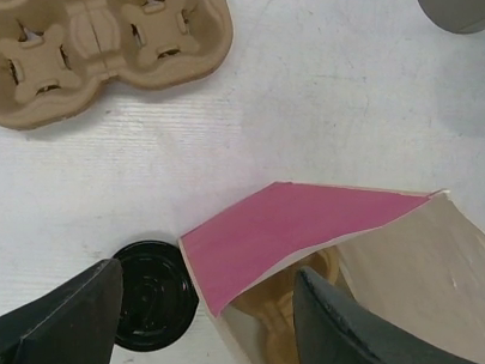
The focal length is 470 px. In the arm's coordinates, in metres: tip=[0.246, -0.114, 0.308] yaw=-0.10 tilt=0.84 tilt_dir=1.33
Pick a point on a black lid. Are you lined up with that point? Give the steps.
Black lid: pixel (161, 298)
Going straight down, the gripper lands at: (173, 219)
Error right in the image ≈ -0.012 m
Error up in the image ≈ -0.070 m
Image right, in the arm's axes = (cos(yaw), sin(yaw)) = (cos(-0.10), sin(-0.10)) = (0.995, -0.100)
Image up, in the arm's axes = (-sin(yaw), cos(yaw)) = (0.100, 0.995)
Move = error right × image right + error up × image up = -0.012 × (0.995, -0.100) + (-0.070) × (0.100, 0.995) = (-0.019, -0.068) m
Target = tip + move = (0.246, -0.114) + (-0.019, -0.068) = (0.227, -0.182) m
Length of the move = √((-0.019)² + (-0.068)²) = 0.071 m
Lined up (within 0.02 m)? 0.071 ≥ 0.02, so no
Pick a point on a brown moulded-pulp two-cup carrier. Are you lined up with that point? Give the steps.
Brown moulded-pulp two-cup carrier: pixel (36, 43)
Going straight down, the gripper lands at: (173, 219)
Error right in the image ≈ -0.117 m
Error up in the image ≈ 0.150 m
Image right, in the arm's axes = (cos(yaw), sin(yaw)) = (cos(-0.10), sin(-0.10)) = (0.995, -0.100)
Image up, in the arm's axes = (-sin(yaw), cos(yaw)) = (0.100, 0.995)
Move = error right × image right + error up × image up = -0.117 × (0.995, -0.100) + 0.150 × (0.100, 0.995) = (-0.101, 0.161) m
Target = tip + move = (0.246, -0.114) + (-0.101, 0.161) = (0.145, 0.047) m
Length of the move = √((-0.101)² + 0.161²) = 0.190 m
Lined up (within 0.02 m)? 0.190 ≥ 0.02, so no
